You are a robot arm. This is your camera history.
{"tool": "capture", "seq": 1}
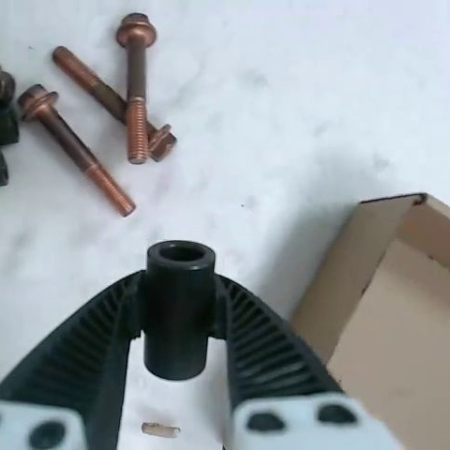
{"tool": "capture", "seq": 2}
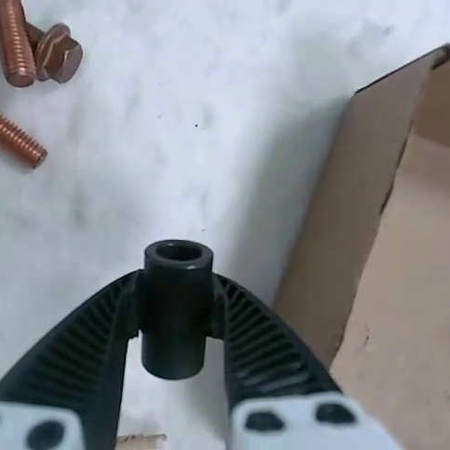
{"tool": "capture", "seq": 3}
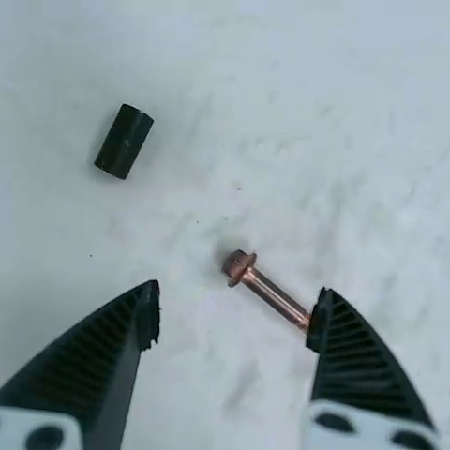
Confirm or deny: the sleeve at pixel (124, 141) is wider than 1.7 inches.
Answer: no
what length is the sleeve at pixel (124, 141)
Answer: 1.4 inches
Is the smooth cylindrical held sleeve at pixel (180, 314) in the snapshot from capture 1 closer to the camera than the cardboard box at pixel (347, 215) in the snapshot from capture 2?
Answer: yes
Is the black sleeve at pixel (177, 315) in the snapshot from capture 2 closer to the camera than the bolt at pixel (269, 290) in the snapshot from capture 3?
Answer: yes
